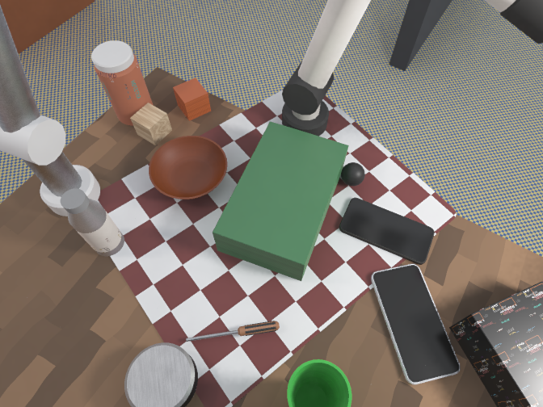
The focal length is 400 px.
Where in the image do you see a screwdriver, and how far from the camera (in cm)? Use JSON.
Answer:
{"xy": [244, 330], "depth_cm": 54.7}

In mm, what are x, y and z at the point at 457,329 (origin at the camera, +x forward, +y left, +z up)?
(540, -254, -171)

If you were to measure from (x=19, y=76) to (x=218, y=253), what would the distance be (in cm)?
33.7

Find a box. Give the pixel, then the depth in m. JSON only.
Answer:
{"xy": [281, 200], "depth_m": 0.589}

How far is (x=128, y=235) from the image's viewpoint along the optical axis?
63.4 centimetres

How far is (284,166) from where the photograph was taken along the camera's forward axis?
0.62m

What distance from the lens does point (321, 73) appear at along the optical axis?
0.61m

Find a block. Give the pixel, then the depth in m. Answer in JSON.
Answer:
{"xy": [151, 123], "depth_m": 0.692}

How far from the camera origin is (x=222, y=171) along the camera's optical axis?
0.67 m

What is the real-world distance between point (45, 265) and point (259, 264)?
318 mm

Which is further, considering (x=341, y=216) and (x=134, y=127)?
(x=134, y=127)

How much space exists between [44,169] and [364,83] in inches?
60.05

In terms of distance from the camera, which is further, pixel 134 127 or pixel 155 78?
pixel 155 78

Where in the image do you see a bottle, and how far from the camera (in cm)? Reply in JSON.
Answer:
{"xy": [92, 222], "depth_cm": 53.6}

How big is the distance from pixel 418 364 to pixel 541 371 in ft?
0.46

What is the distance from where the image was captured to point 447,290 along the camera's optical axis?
0.59 meters

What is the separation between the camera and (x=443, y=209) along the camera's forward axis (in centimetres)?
65.7

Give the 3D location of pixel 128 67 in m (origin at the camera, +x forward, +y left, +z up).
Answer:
(0.644, 0.226, 0.215)

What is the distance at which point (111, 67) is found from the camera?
62.9cm

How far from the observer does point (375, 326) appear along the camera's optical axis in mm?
563
